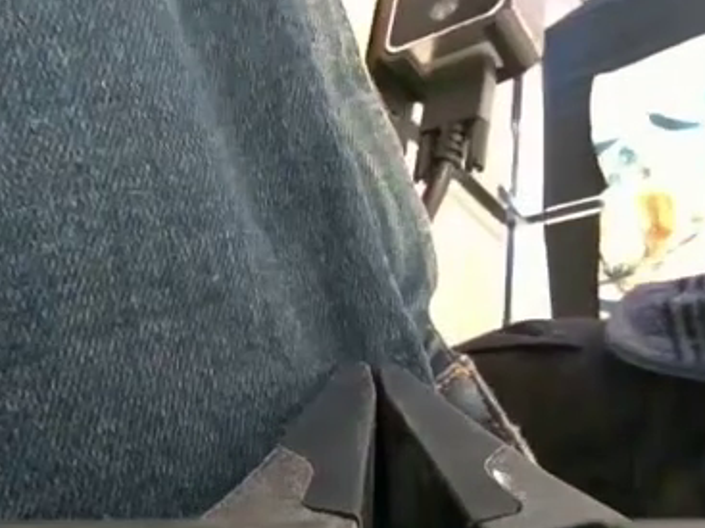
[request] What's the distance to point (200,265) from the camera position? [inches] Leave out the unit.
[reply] 4.2
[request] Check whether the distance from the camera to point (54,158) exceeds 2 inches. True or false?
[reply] true
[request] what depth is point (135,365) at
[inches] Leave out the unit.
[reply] 3.8
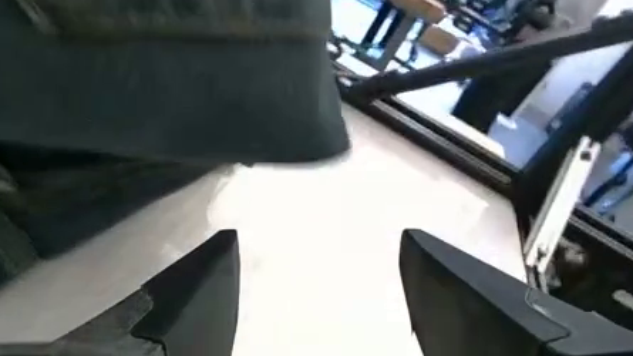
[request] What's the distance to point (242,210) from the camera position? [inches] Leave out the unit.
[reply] 14.0
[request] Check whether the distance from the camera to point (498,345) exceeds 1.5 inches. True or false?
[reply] true
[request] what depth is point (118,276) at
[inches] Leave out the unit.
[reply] 9.9
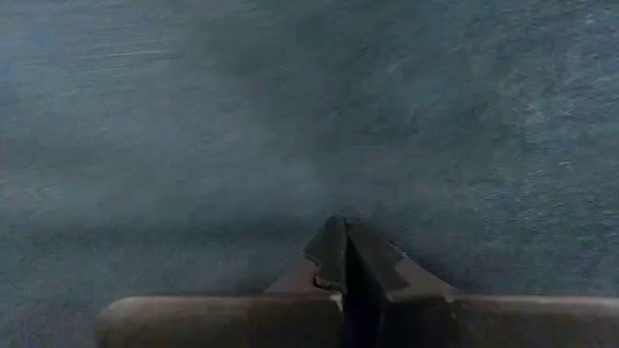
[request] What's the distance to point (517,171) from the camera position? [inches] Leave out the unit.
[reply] 3.8
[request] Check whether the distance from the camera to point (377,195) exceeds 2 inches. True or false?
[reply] true
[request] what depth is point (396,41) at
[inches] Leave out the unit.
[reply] 3.9
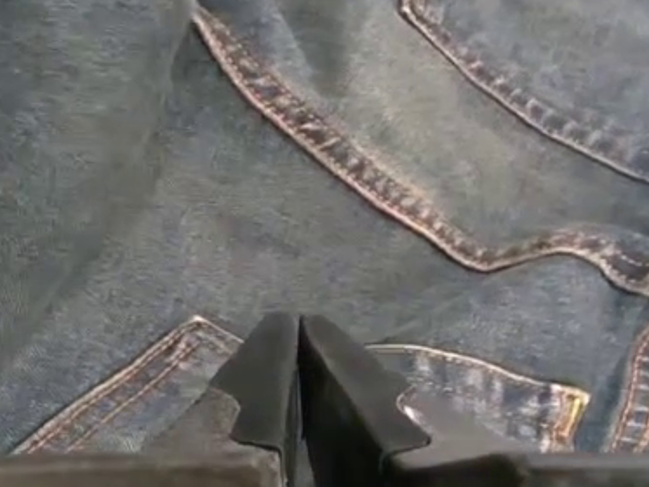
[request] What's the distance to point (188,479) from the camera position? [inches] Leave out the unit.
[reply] 1.3
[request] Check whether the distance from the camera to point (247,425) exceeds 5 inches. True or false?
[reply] false
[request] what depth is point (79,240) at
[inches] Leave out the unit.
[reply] 6.6
